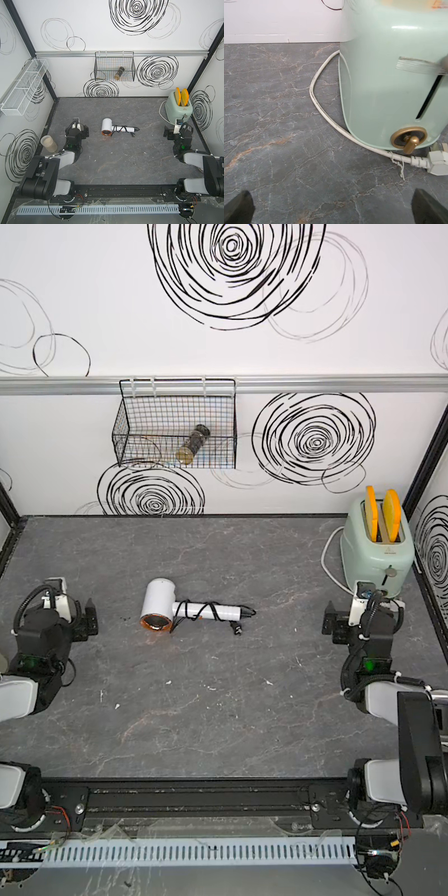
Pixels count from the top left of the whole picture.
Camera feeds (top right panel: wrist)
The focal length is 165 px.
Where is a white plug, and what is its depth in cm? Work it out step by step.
Location: (445, 161)
Endpoints: (445, 151), (445, 175)
Size in pixels = 175 - 151 = 24 px
Real size ≈ 2.8 cm
Distance from the camera = focal length × real size / size in pixels = 165 × 2.8 / 24 = 19.2 cm
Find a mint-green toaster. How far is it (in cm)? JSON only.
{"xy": [409, 59], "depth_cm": 12.5}
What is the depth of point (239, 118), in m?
0.26
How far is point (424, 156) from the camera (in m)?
0.22
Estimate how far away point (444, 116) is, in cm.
17.1
